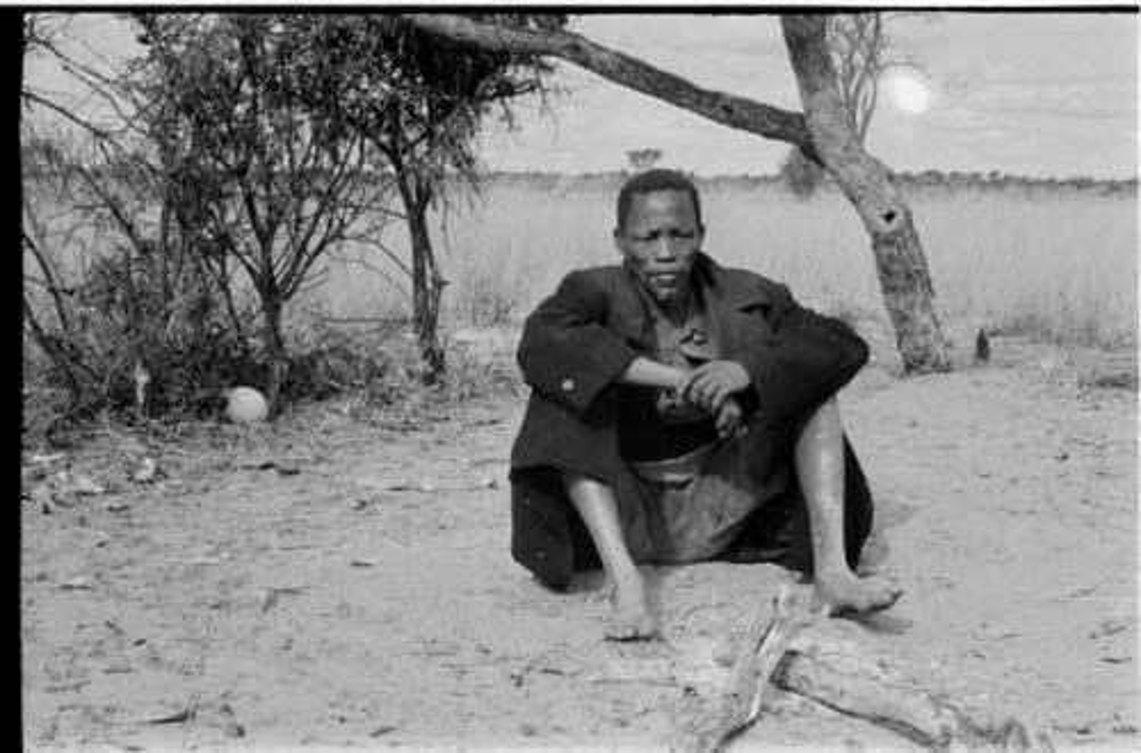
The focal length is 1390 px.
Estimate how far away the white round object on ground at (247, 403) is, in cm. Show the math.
Edges: (225, 410), (269, 410)
True span: about 21.0 cm
Span in the image = 269 - 225 = 44 px
Distance from the camera = focal length * true span / span in the image = 1390 * 21.0 / 44 = 663.4 cm
